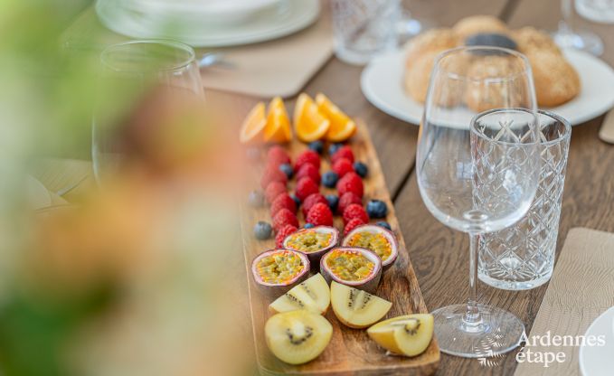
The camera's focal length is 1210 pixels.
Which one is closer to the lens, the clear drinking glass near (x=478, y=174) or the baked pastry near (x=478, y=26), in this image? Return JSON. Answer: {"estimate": "clear drinking glass"}
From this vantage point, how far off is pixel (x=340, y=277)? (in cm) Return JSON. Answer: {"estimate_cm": 87.3}
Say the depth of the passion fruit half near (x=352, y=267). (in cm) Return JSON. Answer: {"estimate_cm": 88.7}
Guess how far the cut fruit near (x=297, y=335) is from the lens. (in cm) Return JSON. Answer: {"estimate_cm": 81.0}
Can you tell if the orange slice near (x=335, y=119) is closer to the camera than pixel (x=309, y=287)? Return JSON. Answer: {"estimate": false}
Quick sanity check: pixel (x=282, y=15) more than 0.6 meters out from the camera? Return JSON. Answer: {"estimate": true}
